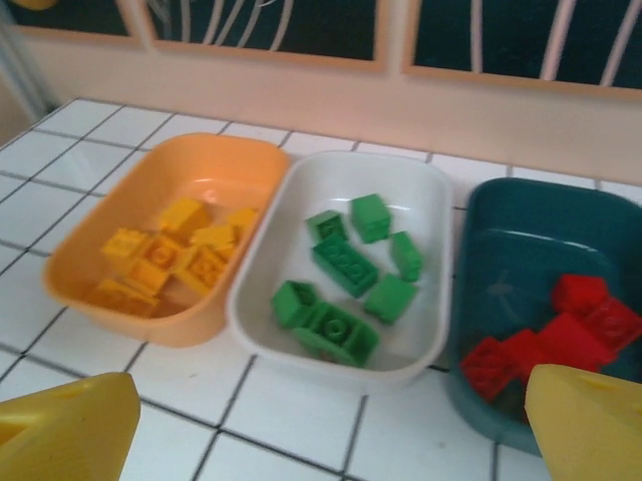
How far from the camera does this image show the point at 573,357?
0.295 meters

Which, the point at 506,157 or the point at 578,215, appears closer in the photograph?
the point at 578,215

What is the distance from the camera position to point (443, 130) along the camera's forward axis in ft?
1.629

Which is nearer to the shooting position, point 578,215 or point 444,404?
point 444,404

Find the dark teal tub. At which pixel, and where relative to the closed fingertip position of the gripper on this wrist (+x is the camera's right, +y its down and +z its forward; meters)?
[482,251], offset (0.161, -0.028, 0.307)

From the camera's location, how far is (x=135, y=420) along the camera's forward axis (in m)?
0.094

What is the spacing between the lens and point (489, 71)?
429 millimetres

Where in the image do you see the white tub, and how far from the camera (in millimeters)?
[330, 369], 262 millimeters

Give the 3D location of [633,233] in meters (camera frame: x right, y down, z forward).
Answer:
(0.281, -0.010, 0.352)

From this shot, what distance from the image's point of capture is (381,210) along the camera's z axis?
1.328 ft

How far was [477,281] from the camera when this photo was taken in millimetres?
377

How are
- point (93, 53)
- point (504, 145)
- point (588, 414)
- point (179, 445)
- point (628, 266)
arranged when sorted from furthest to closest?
point (93, 53), point (504, 145), point (628, 266), point (179, 445), point (588, 414)

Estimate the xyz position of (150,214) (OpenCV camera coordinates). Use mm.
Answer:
(-191, -33, 443)

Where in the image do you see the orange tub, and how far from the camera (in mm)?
(151, 321), 295 mm

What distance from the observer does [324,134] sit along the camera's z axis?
560 mm

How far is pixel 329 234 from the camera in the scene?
15.84 inches

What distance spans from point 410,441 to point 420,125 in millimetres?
369

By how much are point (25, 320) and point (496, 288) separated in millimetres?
449

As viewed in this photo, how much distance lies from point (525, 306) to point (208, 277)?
0.950 feet

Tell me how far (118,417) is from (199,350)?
273 millimetres
